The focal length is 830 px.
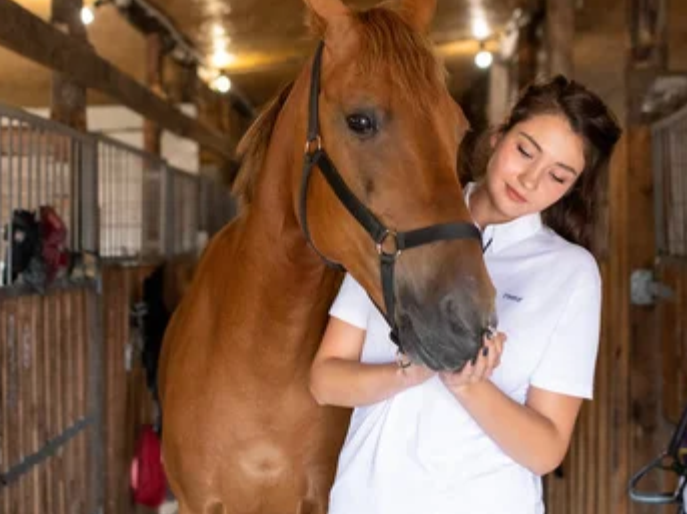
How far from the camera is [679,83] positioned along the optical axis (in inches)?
118

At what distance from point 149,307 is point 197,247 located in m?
2.00

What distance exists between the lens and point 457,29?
7.39 metres

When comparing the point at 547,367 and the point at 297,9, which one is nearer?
the point at 547,367

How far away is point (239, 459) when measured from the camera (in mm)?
2001

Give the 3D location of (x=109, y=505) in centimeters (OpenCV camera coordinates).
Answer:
(-98, 104, 342)

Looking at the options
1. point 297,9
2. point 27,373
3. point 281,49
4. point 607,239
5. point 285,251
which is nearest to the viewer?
point 285,251

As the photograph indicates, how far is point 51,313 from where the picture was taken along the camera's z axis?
274cm

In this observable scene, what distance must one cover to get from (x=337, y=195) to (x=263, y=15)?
476 cm

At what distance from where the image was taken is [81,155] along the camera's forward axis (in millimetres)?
3060

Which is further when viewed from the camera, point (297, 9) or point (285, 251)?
point (297, 9)

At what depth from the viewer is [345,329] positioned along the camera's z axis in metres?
1.40

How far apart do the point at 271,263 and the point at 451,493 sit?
71 centimetres

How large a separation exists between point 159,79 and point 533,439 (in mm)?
5177

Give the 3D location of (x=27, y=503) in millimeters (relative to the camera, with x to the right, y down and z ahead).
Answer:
(-998, 777, 2560)

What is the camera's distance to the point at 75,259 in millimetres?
2959

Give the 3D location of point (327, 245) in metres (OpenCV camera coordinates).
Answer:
(-0.03, -0.02, 1.46)

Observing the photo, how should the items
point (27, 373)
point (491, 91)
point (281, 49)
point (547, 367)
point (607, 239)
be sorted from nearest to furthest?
point (547, 367) → point (27, 373) → point (607, 239) → point (281, 49) → point (491, 91)

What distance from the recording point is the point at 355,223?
4.42 ft

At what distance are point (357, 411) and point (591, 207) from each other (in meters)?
0.54

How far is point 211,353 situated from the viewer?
2.05 meters

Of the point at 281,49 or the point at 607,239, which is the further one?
the point at 281,49

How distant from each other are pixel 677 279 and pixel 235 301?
5.20ft
